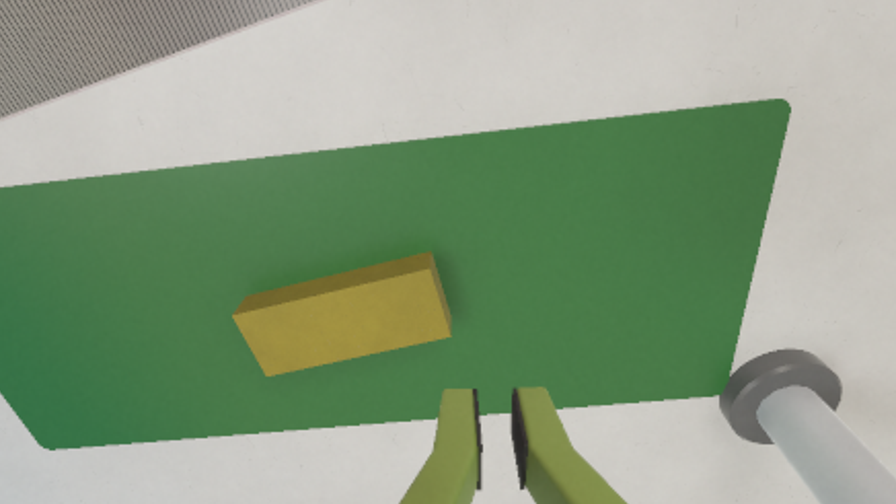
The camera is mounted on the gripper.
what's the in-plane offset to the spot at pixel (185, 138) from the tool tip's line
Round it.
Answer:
Left by 18 cm / up by 3 cm.
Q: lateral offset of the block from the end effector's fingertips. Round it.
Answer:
Left by 8 cm.
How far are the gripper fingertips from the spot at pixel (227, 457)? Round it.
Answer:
~44 cm.
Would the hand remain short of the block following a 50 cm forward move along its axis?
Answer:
No.
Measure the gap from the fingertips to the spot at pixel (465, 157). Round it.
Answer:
~25 cm.
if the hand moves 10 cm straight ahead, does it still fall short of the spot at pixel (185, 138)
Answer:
Yes.
